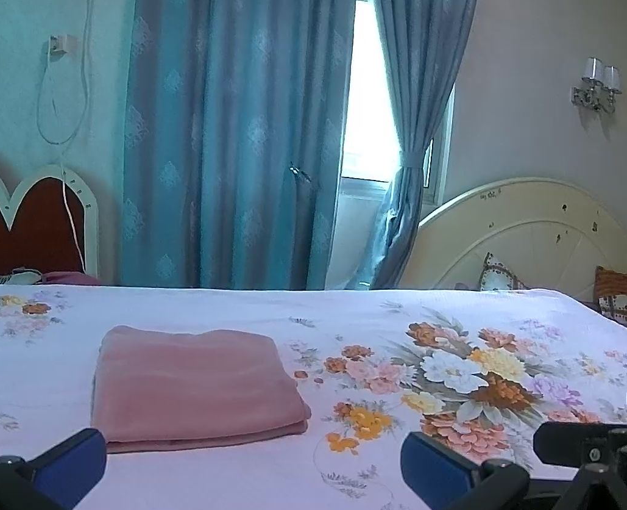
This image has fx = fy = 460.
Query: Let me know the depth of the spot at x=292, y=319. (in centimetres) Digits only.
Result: 79
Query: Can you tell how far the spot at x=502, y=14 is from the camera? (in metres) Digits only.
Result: 1.78
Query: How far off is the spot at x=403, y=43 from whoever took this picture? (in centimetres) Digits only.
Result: 166
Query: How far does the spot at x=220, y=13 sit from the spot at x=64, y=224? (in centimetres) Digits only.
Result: 102
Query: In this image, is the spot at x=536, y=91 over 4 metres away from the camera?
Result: no
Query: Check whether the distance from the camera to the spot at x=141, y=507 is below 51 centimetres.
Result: yes
